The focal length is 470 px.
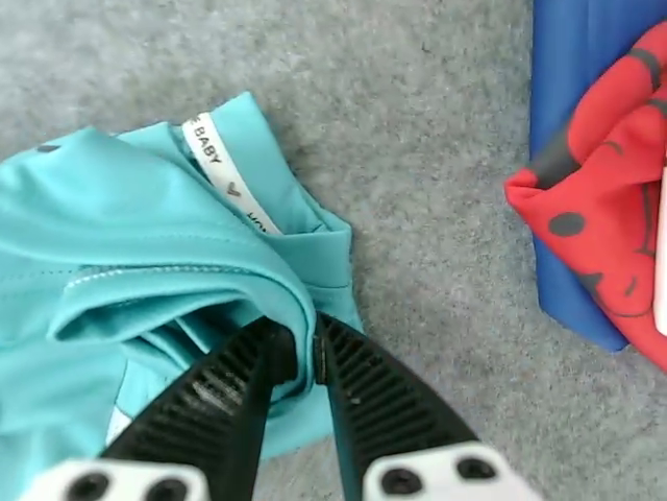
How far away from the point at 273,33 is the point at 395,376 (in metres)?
0.131

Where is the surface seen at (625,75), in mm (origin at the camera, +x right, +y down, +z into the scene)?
(100, -56, 156)

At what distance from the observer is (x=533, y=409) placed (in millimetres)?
205

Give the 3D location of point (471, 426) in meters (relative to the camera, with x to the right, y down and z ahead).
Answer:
(0.063, 0.077, 0.204)

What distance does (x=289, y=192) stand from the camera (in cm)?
16.3

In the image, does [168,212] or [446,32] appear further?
[446,32]

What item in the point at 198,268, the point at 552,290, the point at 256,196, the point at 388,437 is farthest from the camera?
the point at 552,290

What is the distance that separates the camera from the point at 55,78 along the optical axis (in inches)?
6.63

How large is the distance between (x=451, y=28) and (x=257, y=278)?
0.120 meters

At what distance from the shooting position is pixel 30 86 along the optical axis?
6.62 inches

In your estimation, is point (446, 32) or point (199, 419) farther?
point (446, 32)

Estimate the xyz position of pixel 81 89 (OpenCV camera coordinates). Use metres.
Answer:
(-0.086, -0.056, 0.170)

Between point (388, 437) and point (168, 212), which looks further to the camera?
point (168, 212)

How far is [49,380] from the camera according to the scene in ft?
0.531

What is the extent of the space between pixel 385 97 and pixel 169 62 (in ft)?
0.260

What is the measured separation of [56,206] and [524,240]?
0.168 metres

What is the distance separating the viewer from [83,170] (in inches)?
5.39

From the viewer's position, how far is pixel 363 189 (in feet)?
0.602

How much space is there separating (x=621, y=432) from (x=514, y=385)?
0.058 metres

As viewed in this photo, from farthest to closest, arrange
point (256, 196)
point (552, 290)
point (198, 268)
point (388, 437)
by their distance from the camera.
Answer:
point (552, 290) → point (256, 196) → point (198, 268) → point (388, 437)

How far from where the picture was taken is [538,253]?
0.607 feet

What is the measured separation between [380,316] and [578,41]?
0.397ft

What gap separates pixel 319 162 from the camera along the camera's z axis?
0.592ft
